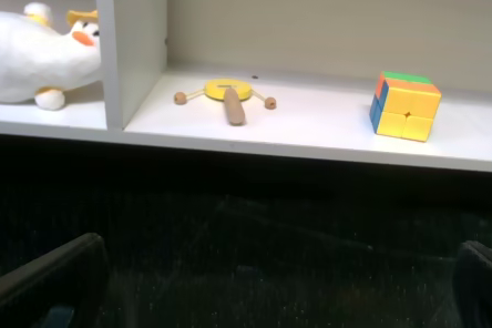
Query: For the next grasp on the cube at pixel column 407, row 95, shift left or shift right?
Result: right
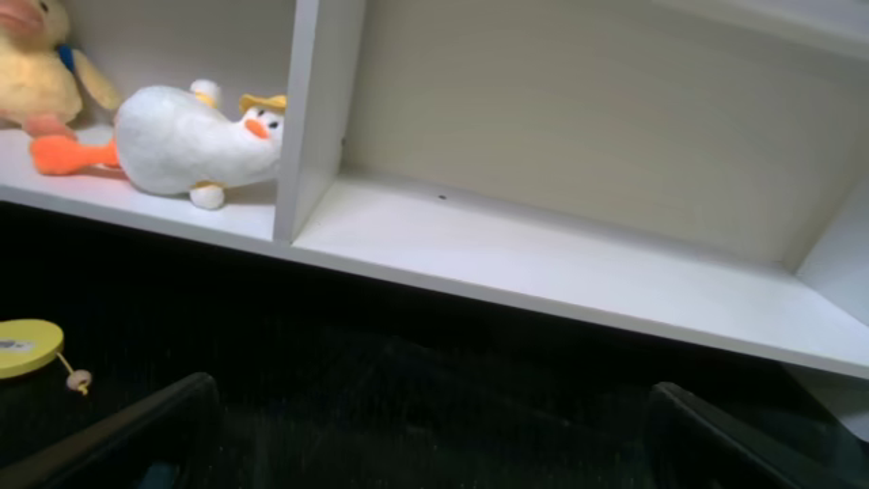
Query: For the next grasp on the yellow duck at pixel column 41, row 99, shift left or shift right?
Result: left
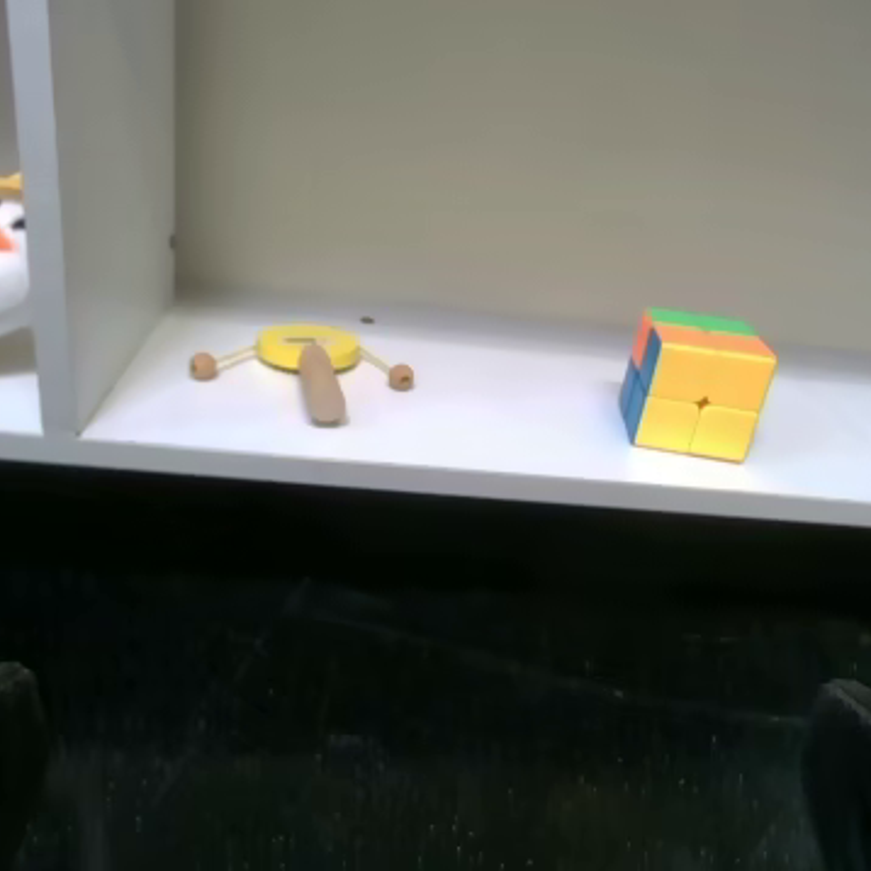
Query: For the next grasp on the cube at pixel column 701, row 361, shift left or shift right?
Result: right
